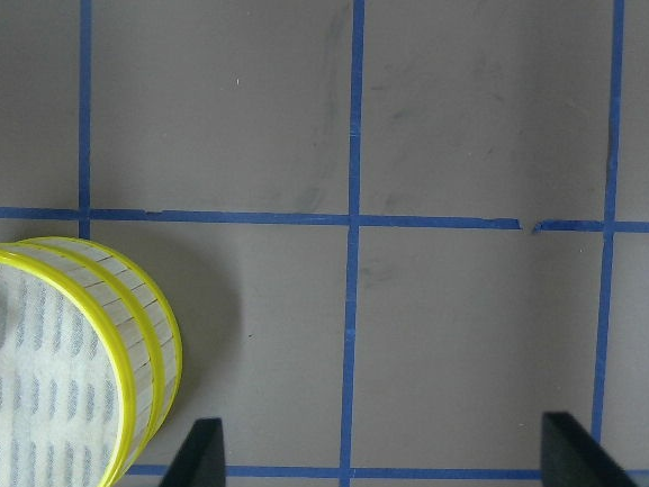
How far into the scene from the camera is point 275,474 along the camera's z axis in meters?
0.50

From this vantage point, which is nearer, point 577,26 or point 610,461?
point 610,461

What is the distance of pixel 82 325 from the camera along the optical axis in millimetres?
397

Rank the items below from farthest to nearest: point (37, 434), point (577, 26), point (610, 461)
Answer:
point (577, 26), point (37, 434), point (610, 461)

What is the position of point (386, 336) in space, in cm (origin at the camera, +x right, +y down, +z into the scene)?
(5.8, 8.7, 48.3)

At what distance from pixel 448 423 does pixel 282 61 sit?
0.37 m

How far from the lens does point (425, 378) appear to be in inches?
19.14

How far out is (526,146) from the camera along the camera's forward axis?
0.47m

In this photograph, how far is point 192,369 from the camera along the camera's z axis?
488mm

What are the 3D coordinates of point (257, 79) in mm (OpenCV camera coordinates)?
(-60, -147, 465)

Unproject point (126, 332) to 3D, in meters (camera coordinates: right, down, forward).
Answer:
(-0.144, 0.065, 0.387)

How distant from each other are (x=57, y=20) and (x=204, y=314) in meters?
0.29

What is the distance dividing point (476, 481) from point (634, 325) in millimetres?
211

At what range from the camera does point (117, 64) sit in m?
0.47

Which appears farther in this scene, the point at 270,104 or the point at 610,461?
the point at 270,104

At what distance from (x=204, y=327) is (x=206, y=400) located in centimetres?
6.9

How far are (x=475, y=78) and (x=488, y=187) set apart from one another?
9.9cm

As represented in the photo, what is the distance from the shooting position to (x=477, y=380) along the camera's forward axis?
1.594ft

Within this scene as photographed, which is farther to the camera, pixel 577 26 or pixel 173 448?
pixel 173 448

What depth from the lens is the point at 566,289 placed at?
1.566 feet

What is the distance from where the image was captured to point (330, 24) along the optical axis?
46.0 cm

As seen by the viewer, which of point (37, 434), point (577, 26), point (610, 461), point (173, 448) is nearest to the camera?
point (610, 461)

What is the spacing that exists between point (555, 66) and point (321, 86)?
213 mm
